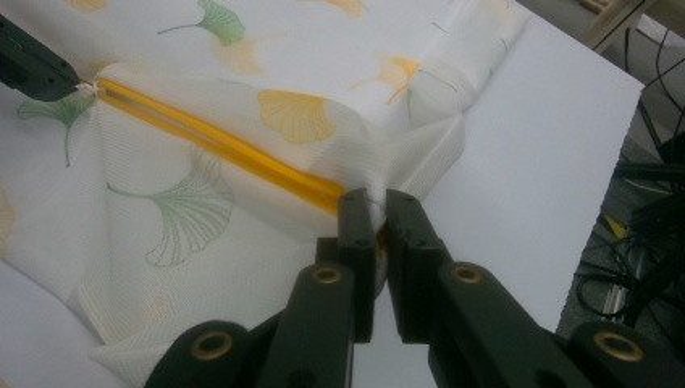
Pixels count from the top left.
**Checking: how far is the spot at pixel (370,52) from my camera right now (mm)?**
I'd say 283 mm.

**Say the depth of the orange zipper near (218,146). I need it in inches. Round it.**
8 in.

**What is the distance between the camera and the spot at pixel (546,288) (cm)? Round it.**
Its depth is about 23 cm.

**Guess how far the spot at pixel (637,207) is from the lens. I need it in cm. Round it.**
Looks like 115 cm.

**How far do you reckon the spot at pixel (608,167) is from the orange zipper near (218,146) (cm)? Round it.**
About 31 cm, straight-line.

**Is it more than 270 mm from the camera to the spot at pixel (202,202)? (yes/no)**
no

